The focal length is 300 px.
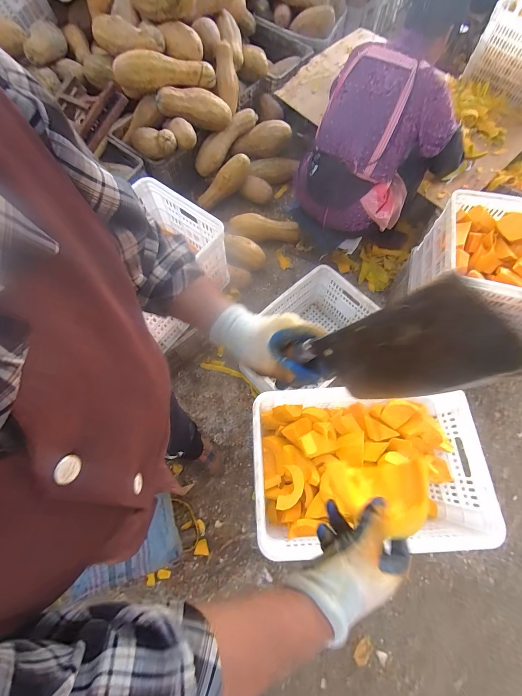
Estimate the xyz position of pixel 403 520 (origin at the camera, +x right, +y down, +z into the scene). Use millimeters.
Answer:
(161, 194, 332)

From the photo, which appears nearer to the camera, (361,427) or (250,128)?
(361,427)

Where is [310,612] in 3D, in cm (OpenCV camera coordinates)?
(4.4, 23.4, 26.1)

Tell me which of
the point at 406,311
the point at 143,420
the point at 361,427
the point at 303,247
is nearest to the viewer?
the point at 406,311

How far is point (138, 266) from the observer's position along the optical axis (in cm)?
28.9

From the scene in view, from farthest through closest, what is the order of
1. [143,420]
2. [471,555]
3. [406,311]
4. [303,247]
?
1. [303,247]
2. [471,555]
3. [143,420]
4. [406,311]

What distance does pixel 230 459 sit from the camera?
122.7 centimetres

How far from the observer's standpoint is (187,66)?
1422 mm

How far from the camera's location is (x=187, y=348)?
4.036 feet

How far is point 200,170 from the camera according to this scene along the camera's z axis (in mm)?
1709

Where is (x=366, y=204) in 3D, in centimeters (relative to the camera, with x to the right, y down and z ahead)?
(41.7, -56.8, 116.9)

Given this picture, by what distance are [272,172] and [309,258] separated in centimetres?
70.6

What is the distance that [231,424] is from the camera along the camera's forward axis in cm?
129.1

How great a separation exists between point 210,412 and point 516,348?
1.230m

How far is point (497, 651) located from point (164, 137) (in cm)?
239.8

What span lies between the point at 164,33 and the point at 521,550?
105.15 inches

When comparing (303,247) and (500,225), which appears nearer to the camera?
(500,225)

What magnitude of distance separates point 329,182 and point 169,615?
1469 millimetres

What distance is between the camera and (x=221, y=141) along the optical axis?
1617 mm

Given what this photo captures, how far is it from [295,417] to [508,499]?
3.506 feet

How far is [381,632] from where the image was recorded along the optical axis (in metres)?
1.035

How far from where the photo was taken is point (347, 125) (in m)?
1.141

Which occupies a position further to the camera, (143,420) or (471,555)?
(471,555)
